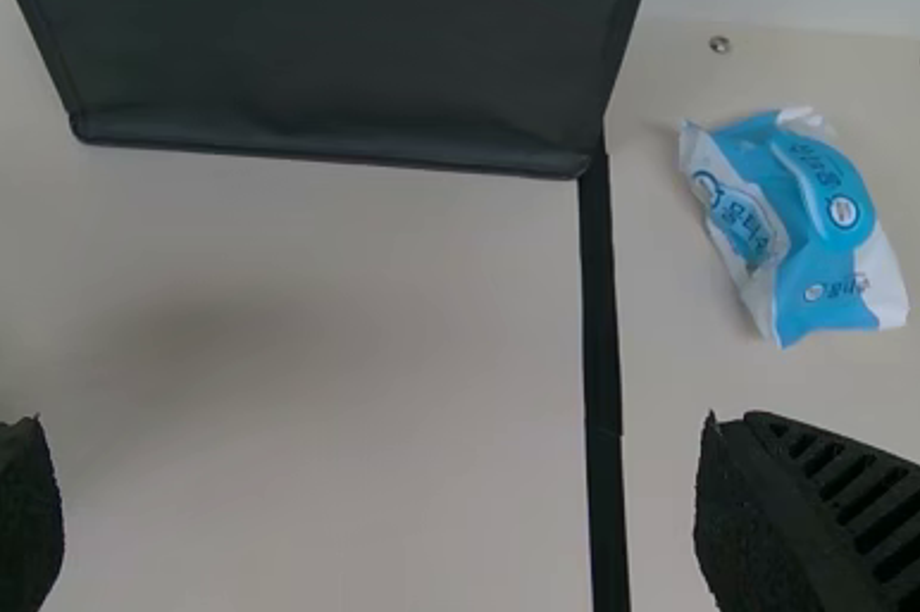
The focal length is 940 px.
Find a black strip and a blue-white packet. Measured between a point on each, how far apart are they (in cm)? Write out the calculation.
Black strip: at (599, 298), depth ≈ 50.5 cm
Blue-white packet: at (794, 229), depth ≈ 46.4 cm
Gap across the image ≈ 9.6 cm
Depth gap = 50.5 - 46.4 = 4.1 cm
Total distance = √(gap across the image² + depth gap²) = √(9.6² + 4.1²) = 10.4 cm
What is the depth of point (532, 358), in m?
0.49
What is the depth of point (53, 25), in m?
0.45
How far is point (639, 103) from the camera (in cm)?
56.6
